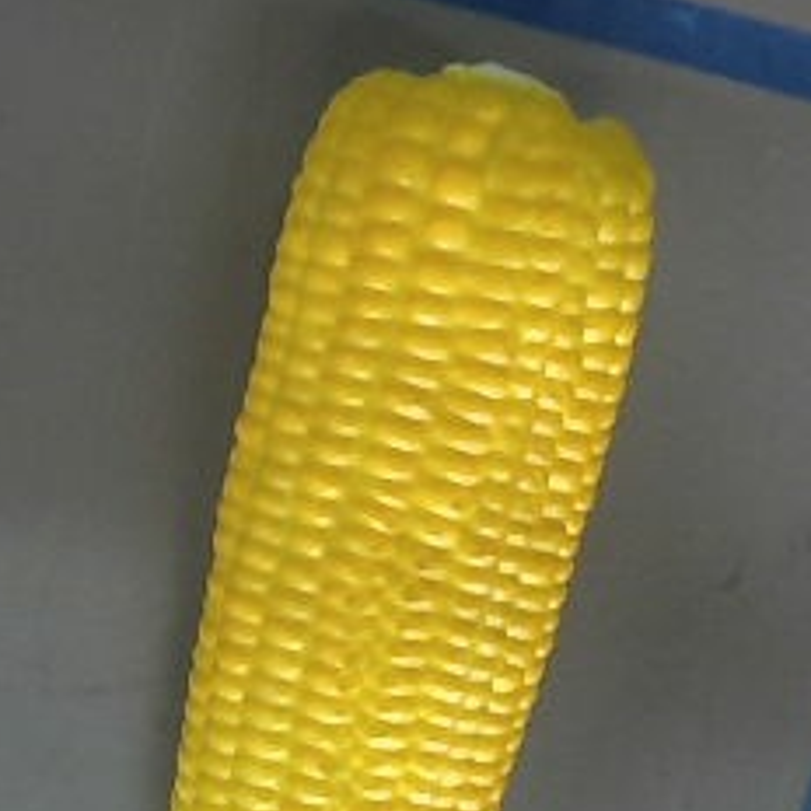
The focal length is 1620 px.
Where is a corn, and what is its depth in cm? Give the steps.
Position in the image: (438, 386)
Edges: (198, 640), (525, 715)
Size in the image = sqrt((525 - 198)^2 + (715 - 640)^2) = 335 px
Physical size ≈ 4.6 cm
Distance from the camera = focal length * physical size / size in the image = 1620 * 4.6 / 335 = 22.2 cm
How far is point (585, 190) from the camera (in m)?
0.206
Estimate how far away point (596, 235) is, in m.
0.207
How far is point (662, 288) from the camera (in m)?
0.249
